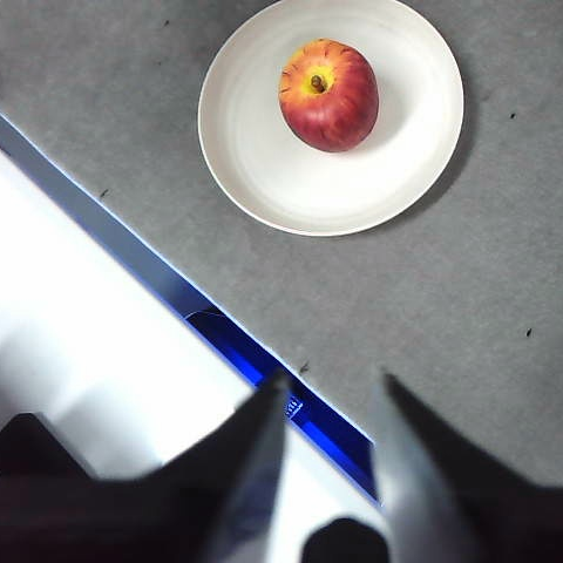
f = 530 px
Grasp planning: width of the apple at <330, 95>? ~7.0 centimeters
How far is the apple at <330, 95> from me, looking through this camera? ~35.8 centimeters
